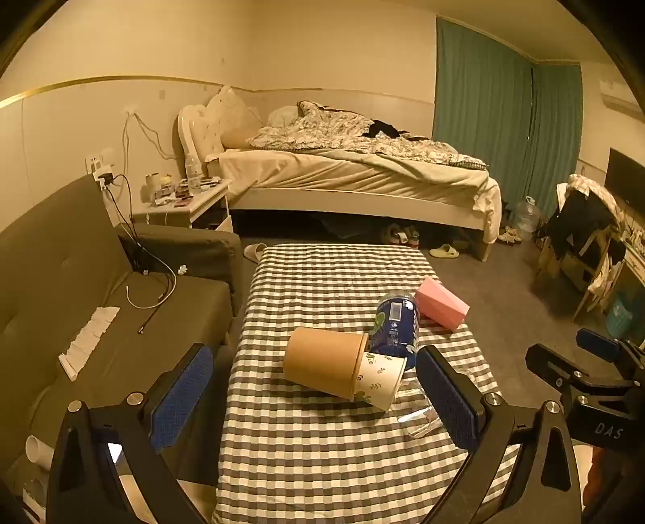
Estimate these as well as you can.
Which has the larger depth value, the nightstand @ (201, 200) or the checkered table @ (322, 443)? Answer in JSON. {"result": "nightstand"}
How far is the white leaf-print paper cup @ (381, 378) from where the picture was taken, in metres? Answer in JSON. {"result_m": 0.254}
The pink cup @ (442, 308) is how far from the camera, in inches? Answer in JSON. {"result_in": 14.7}
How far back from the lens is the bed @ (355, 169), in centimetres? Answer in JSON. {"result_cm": 132.4}
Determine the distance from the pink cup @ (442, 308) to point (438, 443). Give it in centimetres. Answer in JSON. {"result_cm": 22.0}
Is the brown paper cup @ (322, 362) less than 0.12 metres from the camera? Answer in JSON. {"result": false}
